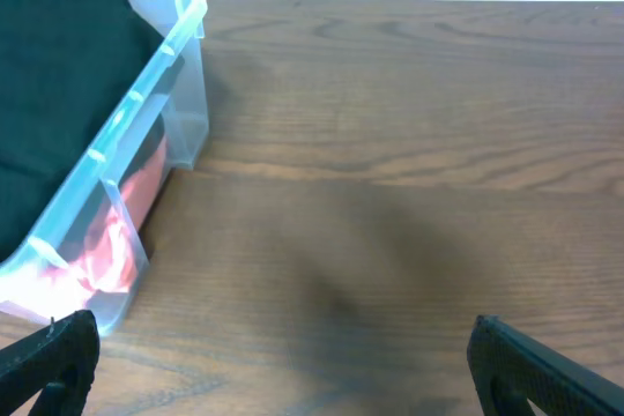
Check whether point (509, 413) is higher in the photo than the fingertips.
no
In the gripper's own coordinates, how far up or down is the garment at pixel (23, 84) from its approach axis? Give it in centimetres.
4 centimetres up
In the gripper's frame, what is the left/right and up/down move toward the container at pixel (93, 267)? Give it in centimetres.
14 centimetres left; 8 centimetres down
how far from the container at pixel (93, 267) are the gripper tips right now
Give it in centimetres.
22 centimetres
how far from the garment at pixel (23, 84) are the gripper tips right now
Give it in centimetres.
25 centimetres
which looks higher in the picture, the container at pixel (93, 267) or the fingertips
the container at pixel (93, 267)
